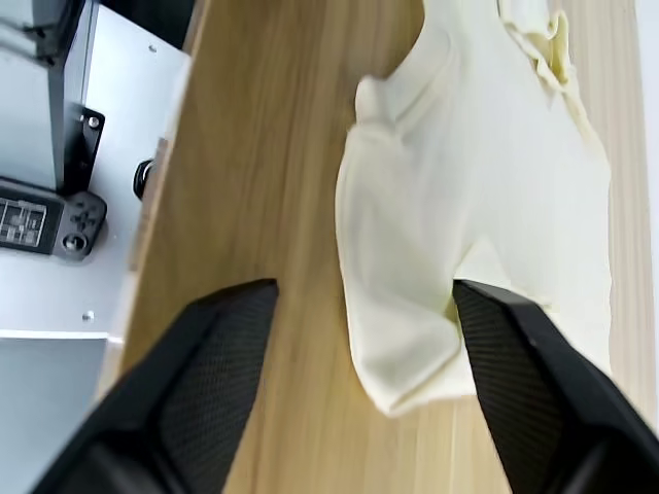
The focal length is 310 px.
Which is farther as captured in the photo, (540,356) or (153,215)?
(153,215)

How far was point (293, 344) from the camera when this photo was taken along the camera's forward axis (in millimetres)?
111

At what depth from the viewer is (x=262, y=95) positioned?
0.116m

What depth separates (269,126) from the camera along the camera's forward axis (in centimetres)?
11.5

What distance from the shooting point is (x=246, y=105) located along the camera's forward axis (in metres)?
0.112

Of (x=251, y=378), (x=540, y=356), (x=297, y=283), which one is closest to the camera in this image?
(x=540, y=356)

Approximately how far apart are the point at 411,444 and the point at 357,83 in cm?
16.3

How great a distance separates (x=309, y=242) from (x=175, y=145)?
5.2cm

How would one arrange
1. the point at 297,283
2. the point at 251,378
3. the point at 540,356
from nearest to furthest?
the point at 540,356 < the point at 251,378 < the point at 297,283

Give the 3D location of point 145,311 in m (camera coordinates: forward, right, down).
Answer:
(0.084, -0.051, 0.013)

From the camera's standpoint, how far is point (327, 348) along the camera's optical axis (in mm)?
114

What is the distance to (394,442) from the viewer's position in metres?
0.134

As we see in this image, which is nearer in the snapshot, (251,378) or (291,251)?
(251,378)

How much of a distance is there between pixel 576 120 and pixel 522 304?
12.39 inches

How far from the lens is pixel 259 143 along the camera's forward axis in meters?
0.111

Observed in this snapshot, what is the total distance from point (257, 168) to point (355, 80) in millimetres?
67

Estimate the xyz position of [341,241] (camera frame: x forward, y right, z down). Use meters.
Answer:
(0.119, 0.002, -0.009)

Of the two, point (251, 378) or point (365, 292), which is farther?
point (365, 292)

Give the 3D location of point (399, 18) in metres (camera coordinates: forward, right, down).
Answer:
(0.163, 0.033, -0.129)

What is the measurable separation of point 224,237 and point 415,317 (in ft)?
0.263

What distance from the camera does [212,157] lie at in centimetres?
10.0

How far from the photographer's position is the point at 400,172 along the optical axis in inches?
5.49
